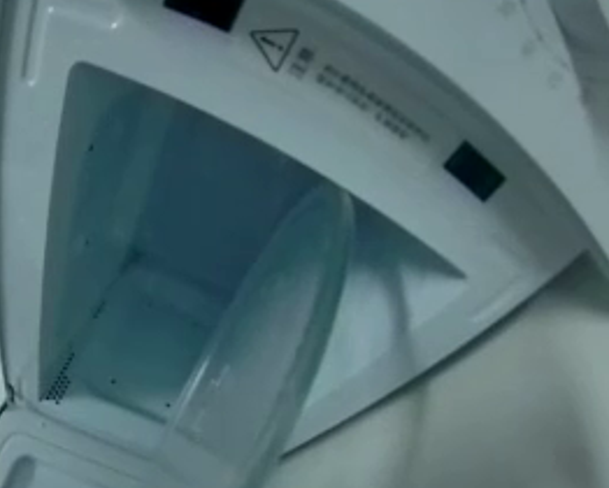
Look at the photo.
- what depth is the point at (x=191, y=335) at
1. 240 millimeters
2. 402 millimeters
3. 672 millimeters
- 2
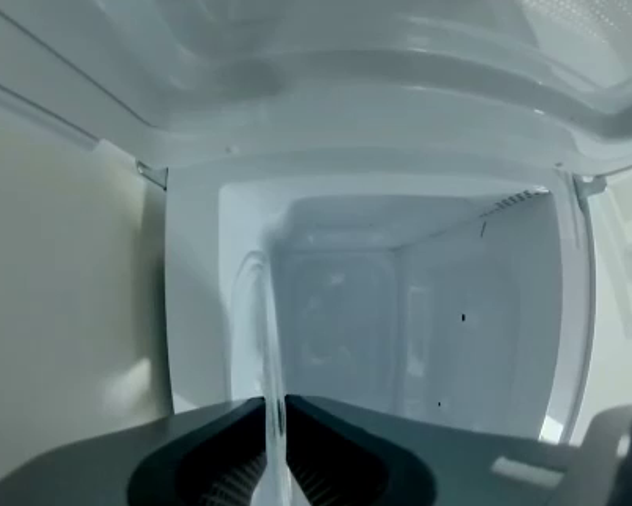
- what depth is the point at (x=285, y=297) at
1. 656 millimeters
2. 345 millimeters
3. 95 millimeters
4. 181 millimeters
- 2
